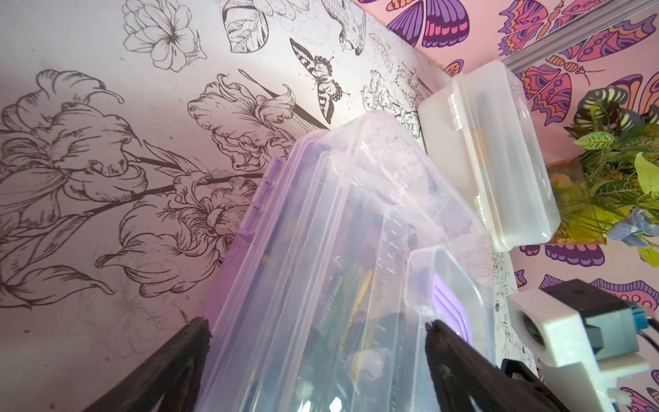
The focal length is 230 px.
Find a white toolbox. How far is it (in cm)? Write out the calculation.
Position in the image: (499, 160)
Edges: (461, 74), (512, 248)
Span in pixels = √((512 - 461)² + (248 - 74)²) = 181 px
True span ≈ 25.6 cm
Depth = focal length · true span / span in pixels = 230 · 25.6 / 181 = 32.5 cm
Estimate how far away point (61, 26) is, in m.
0.14
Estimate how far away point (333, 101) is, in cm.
28.6
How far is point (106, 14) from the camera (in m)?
0.16
